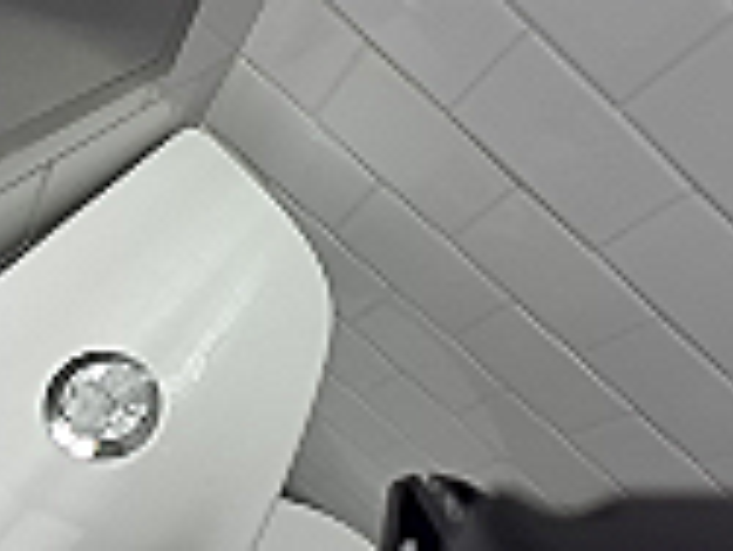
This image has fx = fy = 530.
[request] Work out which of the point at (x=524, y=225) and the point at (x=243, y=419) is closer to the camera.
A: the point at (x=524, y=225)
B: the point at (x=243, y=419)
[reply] B
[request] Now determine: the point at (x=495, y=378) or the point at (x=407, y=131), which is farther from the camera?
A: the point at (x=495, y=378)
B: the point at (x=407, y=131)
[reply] A
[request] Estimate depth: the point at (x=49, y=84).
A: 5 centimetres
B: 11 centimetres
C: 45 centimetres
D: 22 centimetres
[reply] D
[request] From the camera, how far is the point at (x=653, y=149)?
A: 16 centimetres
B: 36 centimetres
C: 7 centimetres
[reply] B
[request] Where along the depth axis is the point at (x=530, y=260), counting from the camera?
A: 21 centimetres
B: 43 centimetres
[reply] B
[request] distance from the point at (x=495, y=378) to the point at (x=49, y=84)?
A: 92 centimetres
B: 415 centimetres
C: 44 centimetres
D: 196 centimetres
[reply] C
